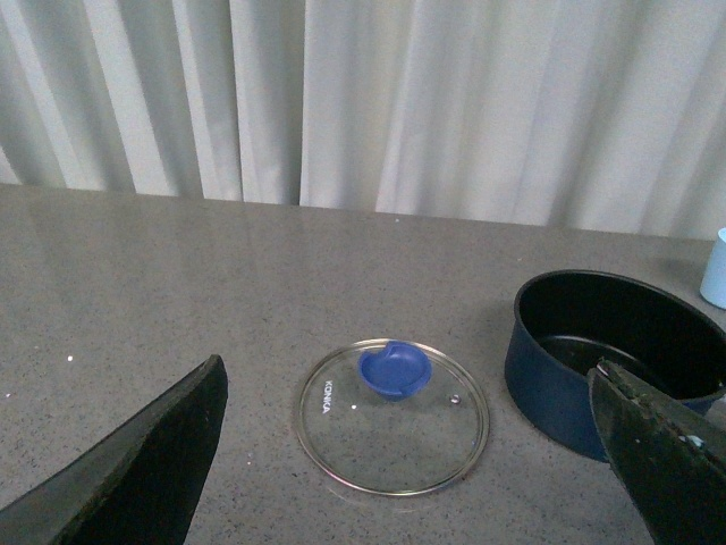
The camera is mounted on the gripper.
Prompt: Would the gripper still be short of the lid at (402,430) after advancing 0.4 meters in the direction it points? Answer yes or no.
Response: no

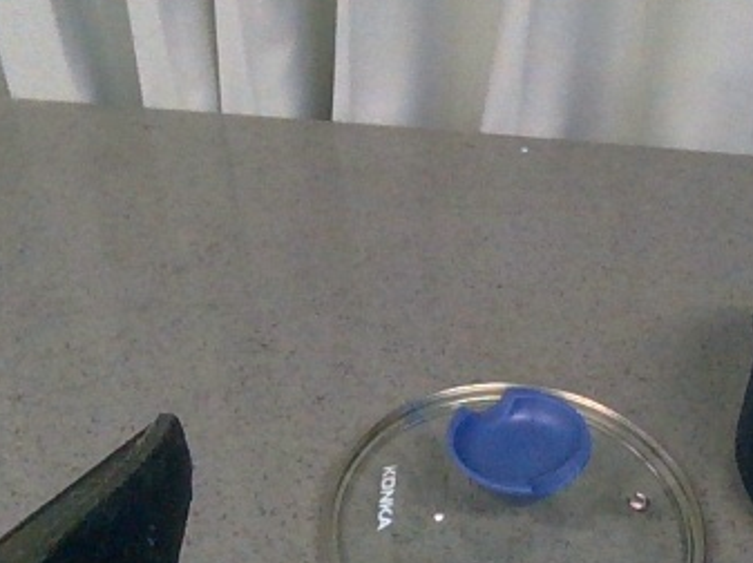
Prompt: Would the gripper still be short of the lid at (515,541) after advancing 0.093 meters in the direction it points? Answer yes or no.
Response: yes

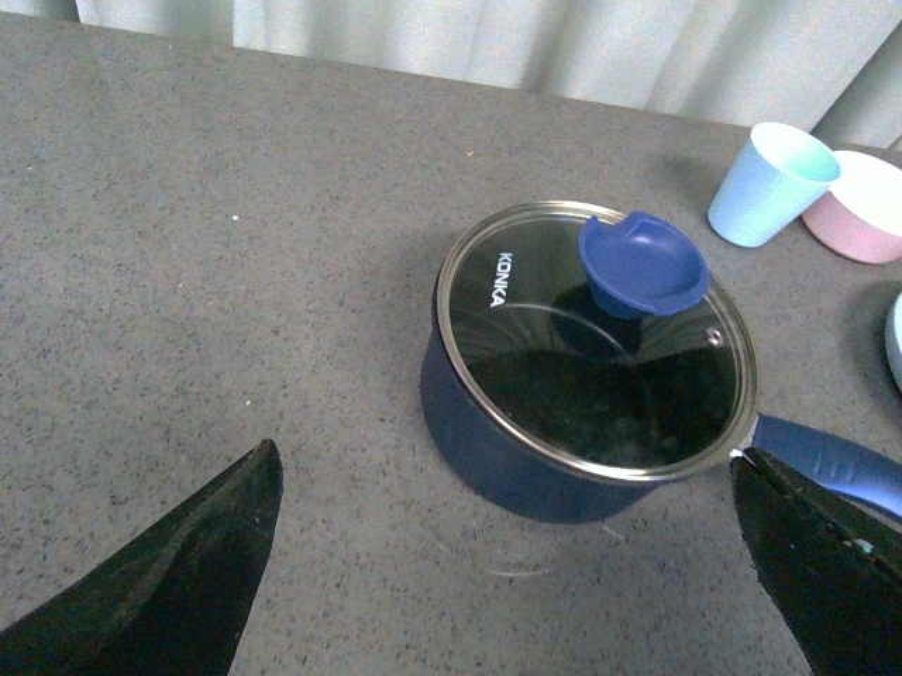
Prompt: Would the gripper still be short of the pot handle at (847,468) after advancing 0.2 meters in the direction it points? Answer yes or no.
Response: no

